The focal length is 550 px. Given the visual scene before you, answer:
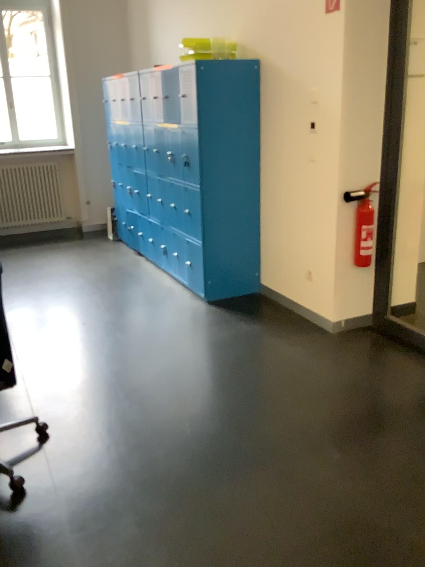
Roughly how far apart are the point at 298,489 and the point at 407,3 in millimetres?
2794

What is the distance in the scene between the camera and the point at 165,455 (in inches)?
95.8

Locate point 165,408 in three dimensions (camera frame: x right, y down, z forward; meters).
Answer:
(-0.24, 0.64, 2.80)

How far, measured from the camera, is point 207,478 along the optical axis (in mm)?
2272

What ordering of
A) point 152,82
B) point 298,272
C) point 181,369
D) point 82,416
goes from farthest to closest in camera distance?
point 152,82 > point 298,272 > point 181,369 > point 82,416

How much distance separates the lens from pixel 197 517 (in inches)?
81.1

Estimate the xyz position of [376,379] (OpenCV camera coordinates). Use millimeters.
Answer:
(903, 528, 3030)

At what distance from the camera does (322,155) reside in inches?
133

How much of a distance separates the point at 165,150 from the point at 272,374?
2123 mm

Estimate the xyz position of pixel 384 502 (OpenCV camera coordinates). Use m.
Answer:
(0.66, 0.83, 2.11)

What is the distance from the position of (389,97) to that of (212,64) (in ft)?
4.12

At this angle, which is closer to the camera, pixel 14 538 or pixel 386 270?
pixel 14 538

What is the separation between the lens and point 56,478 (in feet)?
7.50

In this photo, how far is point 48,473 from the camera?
232 centimetres

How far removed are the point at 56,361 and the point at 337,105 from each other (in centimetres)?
228

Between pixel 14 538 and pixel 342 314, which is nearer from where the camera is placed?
pixel 14 538

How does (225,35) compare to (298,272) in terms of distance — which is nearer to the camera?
(298,272)

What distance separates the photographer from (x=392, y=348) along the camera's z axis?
11.2ft

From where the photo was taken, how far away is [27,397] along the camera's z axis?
2922mm

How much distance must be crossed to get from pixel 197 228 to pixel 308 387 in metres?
1.63

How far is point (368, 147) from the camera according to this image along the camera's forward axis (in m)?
3.37

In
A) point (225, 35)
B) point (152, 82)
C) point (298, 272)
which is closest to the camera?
point (298, 272)

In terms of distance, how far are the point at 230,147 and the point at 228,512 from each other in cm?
268
